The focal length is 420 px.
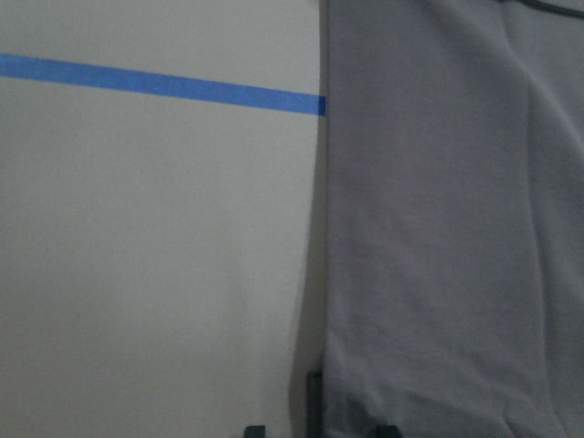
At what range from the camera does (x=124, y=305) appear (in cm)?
15.7

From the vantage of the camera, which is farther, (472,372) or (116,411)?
(472,372)

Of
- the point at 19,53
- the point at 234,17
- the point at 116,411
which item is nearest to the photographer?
the point at 116,411

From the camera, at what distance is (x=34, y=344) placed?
147 mm

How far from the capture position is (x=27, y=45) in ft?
0.57

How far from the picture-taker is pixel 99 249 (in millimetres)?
160

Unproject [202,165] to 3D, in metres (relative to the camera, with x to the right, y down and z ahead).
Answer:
(-0.038, -0.023, 0.177)

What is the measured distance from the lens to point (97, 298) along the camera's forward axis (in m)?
0.16

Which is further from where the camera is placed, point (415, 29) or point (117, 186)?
point (415, 29)

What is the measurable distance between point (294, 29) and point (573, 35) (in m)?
0.17

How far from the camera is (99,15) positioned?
18.4cm

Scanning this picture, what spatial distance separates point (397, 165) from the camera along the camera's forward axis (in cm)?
19.6

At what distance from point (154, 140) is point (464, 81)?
0.15 meters

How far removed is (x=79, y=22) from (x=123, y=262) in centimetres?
10.6

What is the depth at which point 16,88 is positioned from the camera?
16.8 cm

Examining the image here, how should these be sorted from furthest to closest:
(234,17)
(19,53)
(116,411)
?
1. (234,17)
2. (19,53)
3. (116,411)

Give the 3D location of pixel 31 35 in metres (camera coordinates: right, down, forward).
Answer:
(-0.108, -0.077, 0.175)

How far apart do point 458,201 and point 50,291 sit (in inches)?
6.89

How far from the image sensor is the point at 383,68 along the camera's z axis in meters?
0.21

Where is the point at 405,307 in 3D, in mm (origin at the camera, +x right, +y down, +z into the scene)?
(48, 36, 180)

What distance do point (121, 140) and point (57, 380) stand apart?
0.304ft

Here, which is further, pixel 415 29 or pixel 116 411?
pixel 415 29

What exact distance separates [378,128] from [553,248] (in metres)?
0.10
